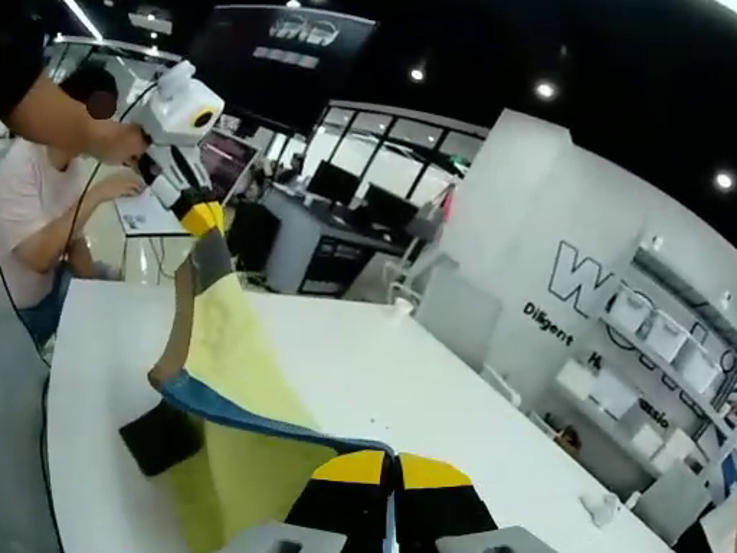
Operator: Quick one: depth of the spot at (x=560, y=101) in feet? Digits only.
Robot: 7.4
Operator: Quick one: depth of the spot at (x=536, y=101) in feet? Digits only.
Robot: 8.3
Operator: Quick one: depth of the spot at (x=154, y=306) in feet? Digits only.
Robot: 1.8
Operator: Quick one: depth of the spot at (x=570, y=422) in feet? Digits only.
Robot: 6.3
Operator: Quick one: depth of the spot at (x=514, y=422) in feet? Digits only.
Robot: 2.6
Operator: Quick one: depth of the spot at (x=314, y=252) in feet? Digits only.
Robot: 7.7
Operator: Measure the straight-line distance from the spot at (x=560, y=101) to the spot at (x=514, y=422). (Unit: feet) Digits only.
Robot: 10.2
